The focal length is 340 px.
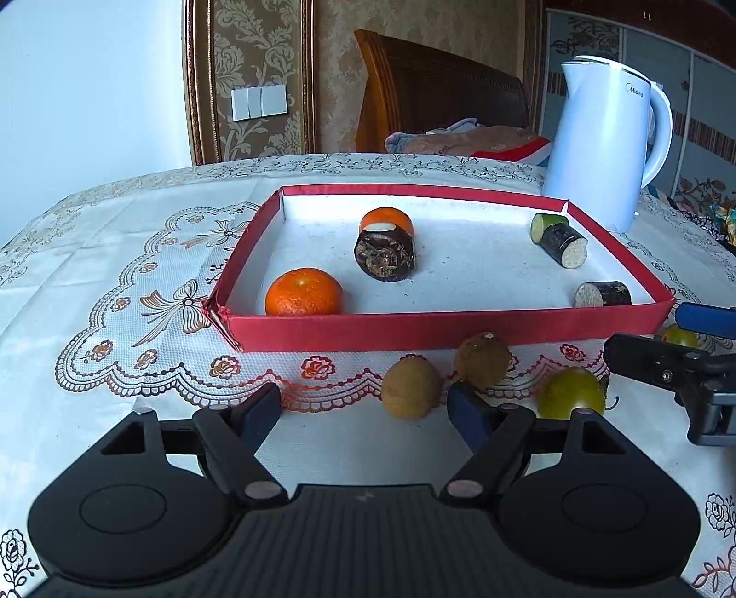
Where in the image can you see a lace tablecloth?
(115, 284)

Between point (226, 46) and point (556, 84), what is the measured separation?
3.406 metres

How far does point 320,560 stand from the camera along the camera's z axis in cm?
4.2

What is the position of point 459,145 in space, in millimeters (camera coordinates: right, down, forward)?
(325, -549, 1059)

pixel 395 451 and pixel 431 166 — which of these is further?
pixel 431 166

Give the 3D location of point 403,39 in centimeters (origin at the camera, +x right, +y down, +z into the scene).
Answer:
(16.3, -111.8, 112.0)

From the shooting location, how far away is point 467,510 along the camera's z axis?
53 mm

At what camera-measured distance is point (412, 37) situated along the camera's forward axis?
3.761 feet

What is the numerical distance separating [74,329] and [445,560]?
0.279 meters

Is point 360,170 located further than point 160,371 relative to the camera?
Yes

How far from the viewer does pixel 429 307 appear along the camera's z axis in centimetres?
22.4

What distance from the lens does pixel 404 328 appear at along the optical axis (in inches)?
6.92

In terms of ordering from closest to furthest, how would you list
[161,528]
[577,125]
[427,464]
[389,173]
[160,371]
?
[161,528]
[427,464]
[160,371]
[577,125]
[389,173]

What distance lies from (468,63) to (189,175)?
163.5cm

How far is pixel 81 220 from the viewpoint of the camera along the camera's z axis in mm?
373

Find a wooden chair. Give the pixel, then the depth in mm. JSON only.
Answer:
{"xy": [441, 92], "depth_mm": 1278}

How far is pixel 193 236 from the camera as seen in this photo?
0.310m

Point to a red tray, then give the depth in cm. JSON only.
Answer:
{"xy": [441, 330], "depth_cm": 17.9}

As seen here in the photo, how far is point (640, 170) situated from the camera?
33.2 cm

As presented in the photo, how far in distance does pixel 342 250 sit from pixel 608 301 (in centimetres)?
20.7

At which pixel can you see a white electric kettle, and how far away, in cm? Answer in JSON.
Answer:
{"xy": [606, 142], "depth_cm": 32.1}
